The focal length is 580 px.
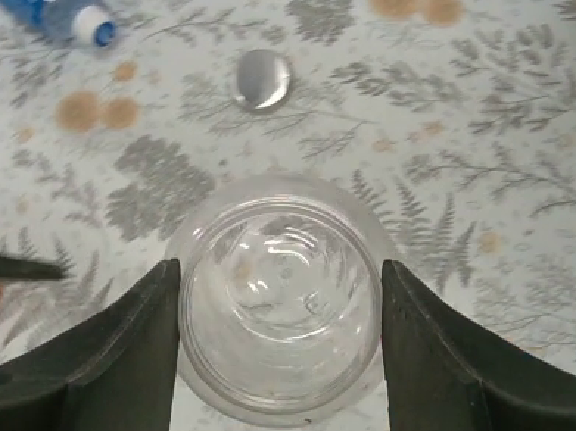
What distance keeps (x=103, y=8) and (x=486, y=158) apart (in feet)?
1.181

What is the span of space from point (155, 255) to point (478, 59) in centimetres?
29.9

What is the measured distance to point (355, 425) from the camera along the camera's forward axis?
0.415 m

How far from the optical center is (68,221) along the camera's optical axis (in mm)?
486

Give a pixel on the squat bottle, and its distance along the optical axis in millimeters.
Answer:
[279,327], 150 millimeters

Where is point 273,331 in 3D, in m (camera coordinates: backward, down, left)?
(-0.151, 0.030, 0.004)

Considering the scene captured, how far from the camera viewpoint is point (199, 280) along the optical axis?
0.151 m

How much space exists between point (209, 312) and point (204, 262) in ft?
0.043

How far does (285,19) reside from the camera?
1.593ft

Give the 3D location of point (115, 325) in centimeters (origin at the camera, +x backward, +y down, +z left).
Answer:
(-9.9, 1.9, 2.9)

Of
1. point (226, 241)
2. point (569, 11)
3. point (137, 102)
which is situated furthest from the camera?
point (137, 102)

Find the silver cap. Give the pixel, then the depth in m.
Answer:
(261, 80), 0.473 m

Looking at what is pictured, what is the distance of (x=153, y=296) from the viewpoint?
115 millimetres

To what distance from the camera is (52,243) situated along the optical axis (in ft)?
1.593

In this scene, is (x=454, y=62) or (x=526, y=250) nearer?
(x=526, y=250)

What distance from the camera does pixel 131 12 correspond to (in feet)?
1.687

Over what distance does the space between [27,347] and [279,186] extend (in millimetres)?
398

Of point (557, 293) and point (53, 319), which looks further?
point (53, 319)

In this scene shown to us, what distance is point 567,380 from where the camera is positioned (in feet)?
0.251
